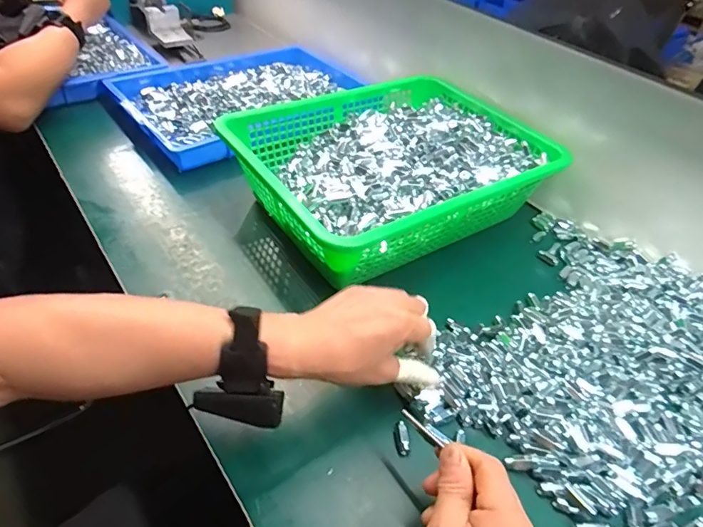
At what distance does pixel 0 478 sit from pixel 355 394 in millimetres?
1063

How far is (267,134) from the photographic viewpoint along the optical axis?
0.659 meters

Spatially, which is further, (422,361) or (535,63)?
(535,63)

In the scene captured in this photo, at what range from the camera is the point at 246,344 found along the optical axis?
0.355 meters

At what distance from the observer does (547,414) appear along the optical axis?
0.432 metres

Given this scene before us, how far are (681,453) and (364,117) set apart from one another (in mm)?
567

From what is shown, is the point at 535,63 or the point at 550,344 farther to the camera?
the point at 535,63

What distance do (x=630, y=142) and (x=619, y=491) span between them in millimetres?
423

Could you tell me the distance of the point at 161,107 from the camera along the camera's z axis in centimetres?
81.1

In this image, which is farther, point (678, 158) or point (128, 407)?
point (128, 407)

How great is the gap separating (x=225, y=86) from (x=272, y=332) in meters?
0.643

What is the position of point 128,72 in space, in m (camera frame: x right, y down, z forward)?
(-0.403, -0.346, 0.848)

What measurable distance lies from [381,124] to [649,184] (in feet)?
1.199

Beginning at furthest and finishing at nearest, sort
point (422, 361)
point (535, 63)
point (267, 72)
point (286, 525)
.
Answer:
point (267, 72) > point (535, 63) > point (422, 361) > point (286, 525)

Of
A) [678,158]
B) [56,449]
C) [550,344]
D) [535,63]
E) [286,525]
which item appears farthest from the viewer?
[56,449]

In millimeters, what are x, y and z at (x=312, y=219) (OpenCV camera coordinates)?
(-39, -44, 474)

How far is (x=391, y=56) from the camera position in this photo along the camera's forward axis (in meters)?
1.000

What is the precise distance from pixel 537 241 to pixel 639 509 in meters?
0.355

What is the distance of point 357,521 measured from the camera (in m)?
0.383

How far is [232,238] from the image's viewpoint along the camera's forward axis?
0.613 metres

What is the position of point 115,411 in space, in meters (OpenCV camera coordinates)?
(-0.591, 0.373, 1.175)

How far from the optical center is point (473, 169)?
2.033 ft

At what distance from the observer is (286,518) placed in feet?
1.237
